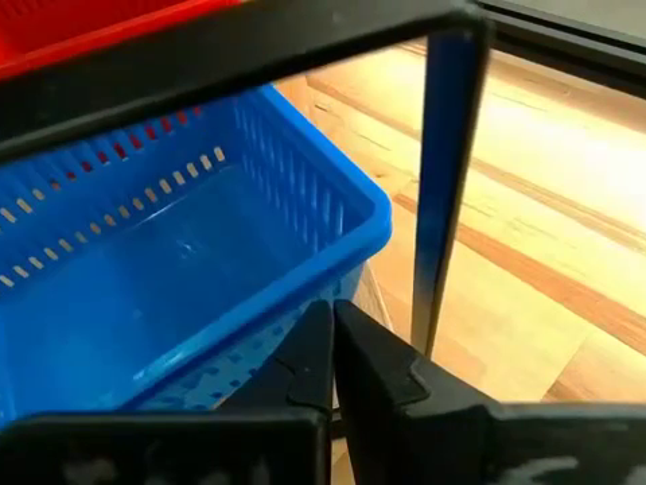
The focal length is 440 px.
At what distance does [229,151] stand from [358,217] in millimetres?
110

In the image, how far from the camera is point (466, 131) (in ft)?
0.158

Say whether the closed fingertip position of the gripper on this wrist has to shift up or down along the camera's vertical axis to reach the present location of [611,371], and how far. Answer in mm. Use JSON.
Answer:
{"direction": "down", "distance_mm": 34}

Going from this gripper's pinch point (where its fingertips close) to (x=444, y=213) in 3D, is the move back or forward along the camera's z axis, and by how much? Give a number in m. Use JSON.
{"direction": "back", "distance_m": 0.048}

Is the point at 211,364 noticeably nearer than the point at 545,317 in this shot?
Yes

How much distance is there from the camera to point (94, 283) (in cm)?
21.7

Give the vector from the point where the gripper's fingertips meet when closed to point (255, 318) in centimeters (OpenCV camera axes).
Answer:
(-2.3, 0.3, 1.5)

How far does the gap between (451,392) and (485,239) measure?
0.175 metres

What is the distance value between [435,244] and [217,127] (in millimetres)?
175

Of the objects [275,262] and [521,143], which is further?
[521,143]

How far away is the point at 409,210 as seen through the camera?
24.2cm

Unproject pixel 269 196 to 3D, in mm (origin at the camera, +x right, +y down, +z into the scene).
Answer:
(-27, -23, 219)

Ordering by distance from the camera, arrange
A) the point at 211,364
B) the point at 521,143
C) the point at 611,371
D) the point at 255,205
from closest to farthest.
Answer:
the point at 211,364
the point at 611,371
the point at 255,205
the point at 521,143

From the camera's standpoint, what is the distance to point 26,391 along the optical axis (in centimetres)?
19.5

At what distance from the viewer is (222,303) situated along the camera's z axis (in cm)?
20.3

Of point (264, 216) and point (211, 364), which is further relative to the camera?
point (264, 216)

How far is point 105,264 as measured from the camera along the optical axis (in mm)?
221

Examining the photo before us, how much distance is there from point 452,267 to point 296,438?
197 mm

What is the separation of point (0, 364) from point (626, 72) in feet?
1.224

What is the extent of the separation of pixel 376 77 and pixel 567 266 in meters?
0.174

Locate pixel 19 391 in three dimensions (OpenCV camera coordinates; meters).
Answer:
(-0.144, 0.070, 0.196)

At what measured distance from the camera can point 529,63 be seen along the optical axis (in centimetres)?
28.8

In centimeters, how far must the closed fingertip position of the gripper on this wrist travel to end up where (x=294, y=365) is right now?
4.0

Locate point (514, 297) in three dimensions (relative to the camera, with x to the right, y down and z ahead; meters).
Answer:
(0.088, 0.025, 0.207)

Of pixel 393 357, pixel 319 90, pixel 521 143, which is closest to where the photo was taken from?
pixel 393 357

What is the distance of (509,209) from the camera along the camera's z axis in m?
0.233

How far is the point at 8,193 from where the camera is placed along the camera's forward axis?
0.620 feet
